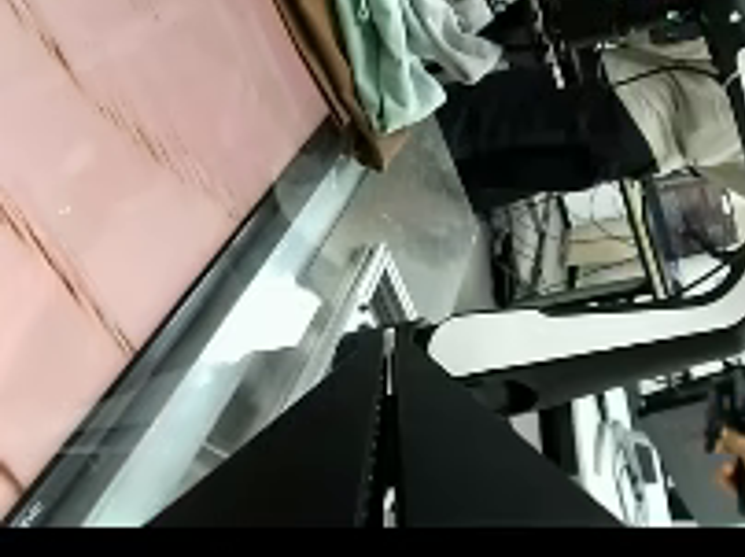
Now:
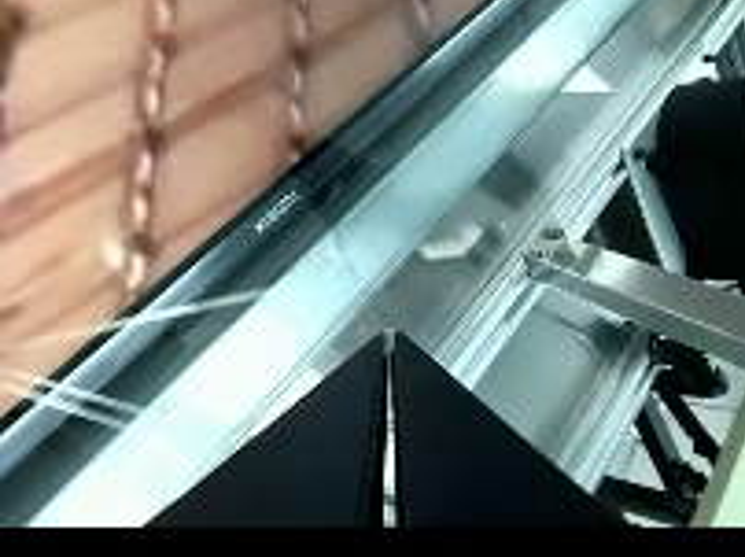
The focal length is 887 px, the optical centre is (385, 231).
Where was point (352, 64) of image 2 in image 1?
[84, 375]
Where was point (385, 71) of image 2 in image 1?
[111, 374]
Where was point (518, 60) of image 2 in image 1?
[217, 341]
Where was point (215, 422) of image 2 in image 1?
out of view
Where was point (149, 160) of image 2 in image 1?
out of view
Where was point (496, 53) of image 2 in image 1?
[199, 338]
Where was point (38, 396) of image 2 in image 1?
out of view
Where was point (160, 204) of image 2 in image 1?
out of view
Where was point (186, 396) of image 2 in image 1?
out of view
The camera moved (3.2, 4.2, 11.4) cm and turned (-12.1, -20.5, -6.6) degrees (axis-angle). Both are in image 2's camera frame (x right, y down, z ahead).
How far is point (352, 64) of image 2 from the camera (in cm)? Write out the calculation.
Same point in image 1: (84, 375)
Lens distortion: small
Without the rotation = (84, 375) rotated by (12.1, 20.5, 6.6) degrees = (411, 167)
Parallax in y = 167 - 64 = 103 px
Pixels from centre = 167 - 231 = -64 px
Depth = (focal length · move down - pixels from centre · move ahead) / parallax = (887 · 4.2 - (-64) · 11.4) / 103 = (3725.4 - (-729.6)) / 103 = 4455 / 103 = 43.3 cm
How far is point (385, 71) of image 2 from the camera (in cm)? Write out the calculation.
Same point in image 1: (111, 374)
Lens distortion: small
Without the rotation = (111, 374) rotated by (12.1, 20.5, 6.6) degrees = (435, 169)
Parallax in y = 169 - 71 = 98 px
Pixels from centre = 169 - 231 = -62 px
Depth = (focal length · move down - pixels from centre · move ahead) / parallax = (887 · 4.2 - (-62) · 11.4) / 98 = (3725.4 - (-706.8)) / 98 = 4432.2 / 98 = 45.2 cm
